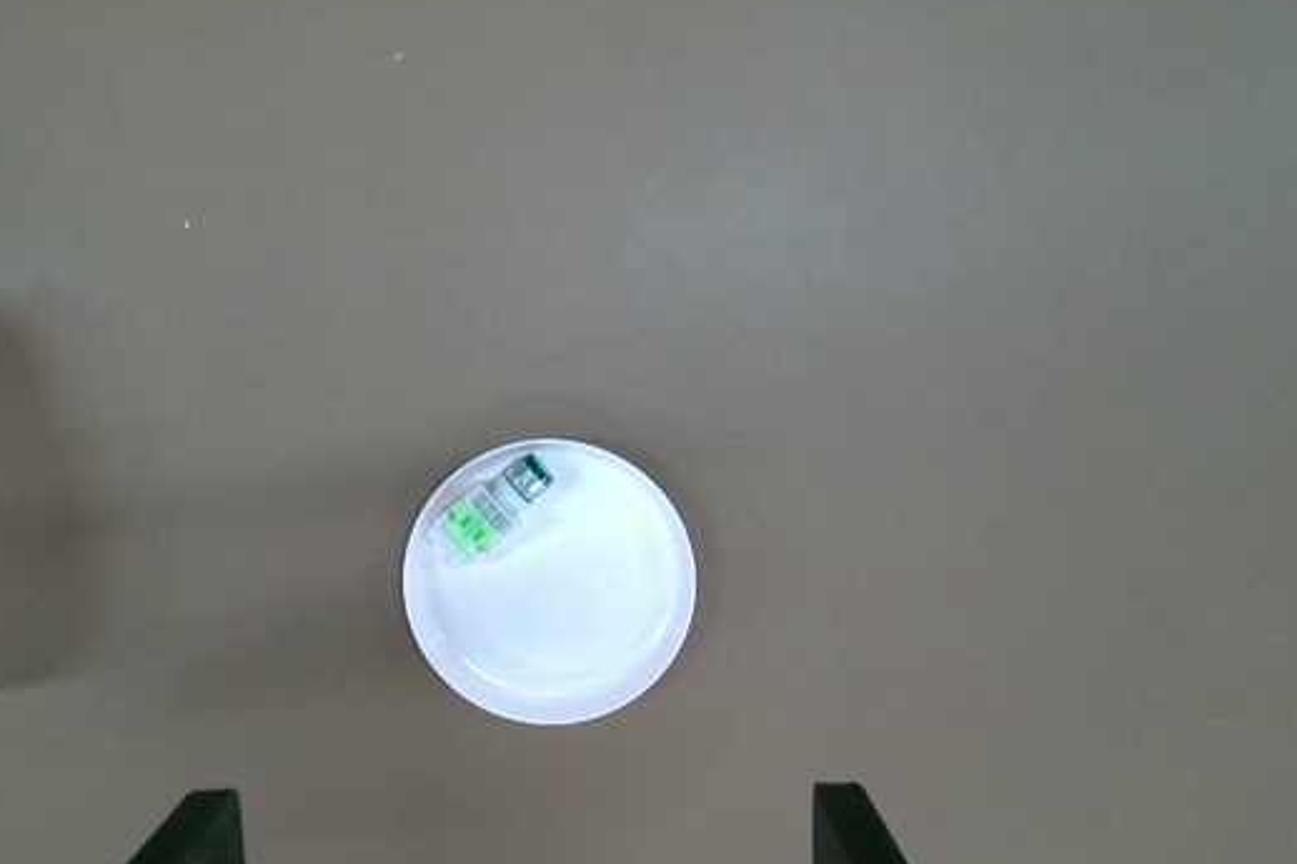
The real width of the plate at <554, 629> is roughly 18 cm.
The plate at <554, 629> sits 63 cm from the camera.
